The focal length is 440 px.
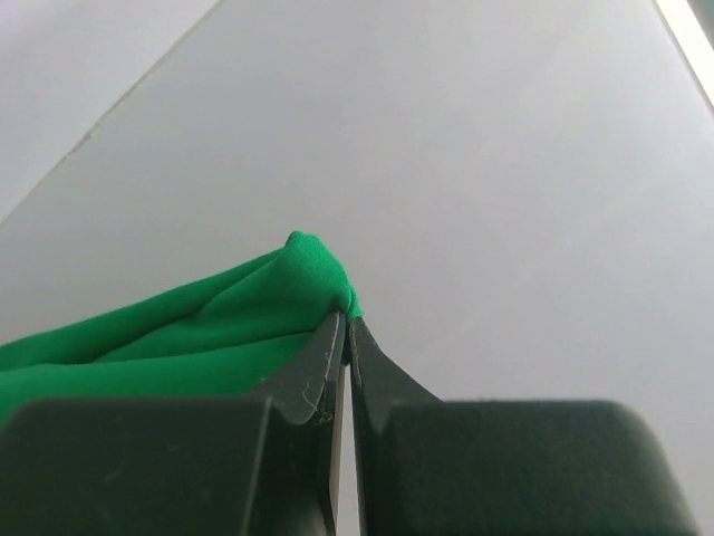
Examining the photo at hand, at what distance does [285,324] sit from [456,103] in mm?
328

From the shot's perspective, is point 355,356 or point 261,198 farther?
point 261,198

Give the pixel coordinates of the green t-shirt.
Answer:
(212, 323)

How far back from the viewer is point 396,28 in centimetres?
39.0

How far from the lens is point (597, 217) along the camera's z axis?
43.3 centimetres

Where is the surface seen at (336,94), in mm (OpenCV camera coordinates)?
(-11, -158, 388)

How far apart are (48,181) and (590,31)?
513mm

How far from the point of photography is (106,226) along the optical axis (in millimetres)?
375

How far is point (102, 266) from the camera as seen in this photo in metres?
0.38

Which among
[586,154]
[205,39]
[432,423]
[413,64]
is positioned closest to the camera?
[432,423]

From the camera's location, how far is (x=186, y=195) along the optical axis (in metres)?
0.38

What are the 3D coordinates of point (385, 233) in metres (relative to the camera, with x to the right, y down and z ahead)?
(0.035, -0.035, 0.407)

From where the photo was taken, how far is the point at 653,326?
0.45 m

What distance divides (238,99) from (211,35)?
57mm

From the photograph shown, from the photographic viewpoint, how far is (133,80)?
14.22 inches

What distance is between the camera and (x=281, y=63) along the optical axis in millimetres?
378

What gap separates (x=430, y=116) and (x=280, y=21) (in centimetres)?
15.5

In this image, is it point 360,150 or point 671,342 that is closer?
point 360,150
